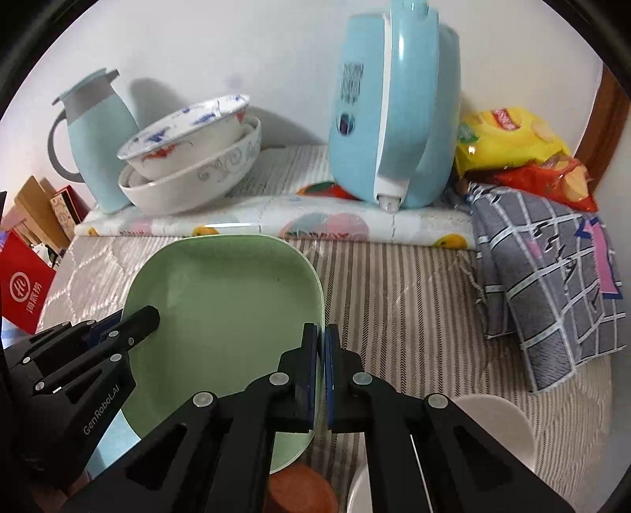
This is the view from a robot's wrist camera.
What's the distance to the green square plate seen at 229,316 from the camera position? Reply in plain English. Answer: It's 154 mm away.
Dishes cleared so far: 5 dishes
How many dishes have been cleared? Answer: 5 dishes
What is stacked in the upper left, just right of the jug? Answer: Two white patterned bowls
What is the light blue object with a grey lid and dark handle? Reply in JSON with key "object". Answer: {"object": "jug"}
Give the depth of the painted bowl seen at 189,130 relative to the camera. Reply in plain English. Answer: The camera is 173 mm from the painted bowl seen at 189,130.
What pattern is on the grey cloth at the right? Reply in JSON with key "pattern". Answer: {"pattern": "checked with white lines"}
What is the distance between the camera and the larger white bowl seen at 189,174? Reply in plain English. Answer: Somewhere near 189 mm.
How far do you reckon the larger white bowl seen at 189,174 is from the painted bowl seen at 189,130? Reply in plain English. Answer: Estimated: 42 mm.
